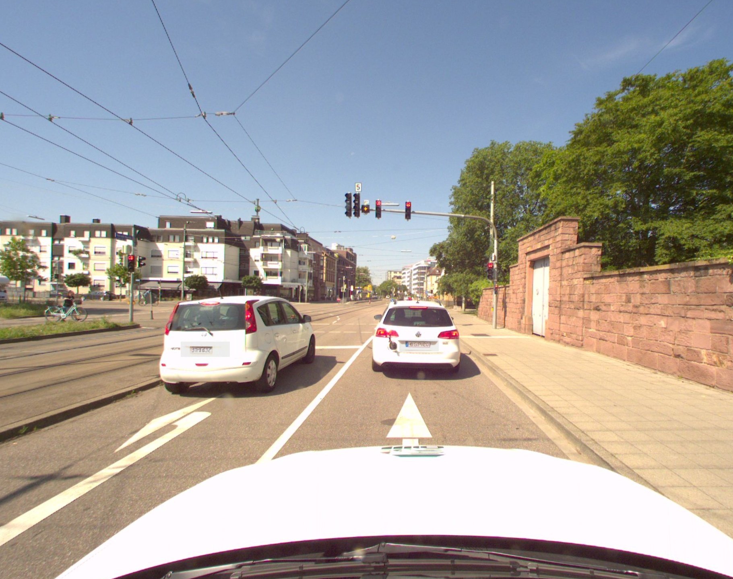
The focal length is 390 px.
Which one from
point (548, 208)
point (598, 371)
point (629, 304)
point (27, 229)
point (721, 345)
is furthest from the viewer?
point (27, 229)

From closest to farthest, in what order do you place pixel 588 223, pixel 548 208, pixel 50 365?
pixel 50 365, pixel 588 223, pixel 548 208

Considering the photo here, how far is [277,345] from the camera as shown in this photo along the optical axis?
6.76 metres

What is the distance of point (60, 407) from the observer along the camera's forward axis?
5510 millimetres

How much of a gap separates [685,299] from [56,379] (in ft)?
35.8

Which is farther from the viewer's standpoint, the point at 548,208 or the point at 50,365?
the point at 548,208

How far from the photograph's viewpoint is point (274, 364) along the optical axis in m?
6.49

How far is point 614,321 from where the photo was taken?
834 centimetres

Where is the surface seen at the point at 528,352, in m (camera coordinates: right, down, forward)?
(4.12, 1.57, 9.46)

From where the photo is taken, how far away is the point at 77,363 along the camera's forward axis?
29.9ft

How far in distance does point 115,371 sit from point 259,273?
7132 centimetres

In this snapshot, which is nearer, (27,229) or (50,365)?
(50,365)

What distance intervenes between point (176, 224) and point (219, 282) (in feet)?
50.5

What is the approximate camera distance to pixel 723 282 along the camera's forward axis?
5290 millimetres

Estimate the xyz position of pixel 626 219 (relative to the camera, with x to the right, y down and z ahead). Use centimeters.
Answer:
(1096, -291, 1544)

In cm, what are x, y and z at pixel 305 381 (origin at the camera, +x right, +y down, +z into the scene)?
(-105, 163, 710)

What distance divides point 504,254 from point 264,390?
22.4 m

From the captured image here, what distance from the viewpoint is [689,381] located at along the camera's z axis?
5795mm

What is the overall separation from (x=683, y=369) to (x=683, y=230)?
10614 mm

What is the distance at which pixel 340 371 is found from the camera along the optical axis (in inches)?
312

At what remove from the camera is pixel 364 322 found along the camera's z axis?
72.6 feet

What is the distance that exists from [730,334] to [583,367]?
97.8 inches

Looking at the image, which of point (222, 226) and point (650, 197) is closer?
point (650, 197)
